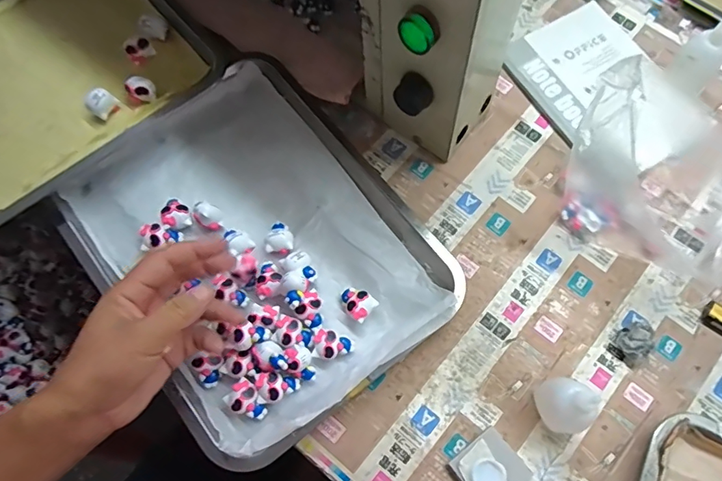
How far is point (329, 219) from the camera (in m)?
0.41
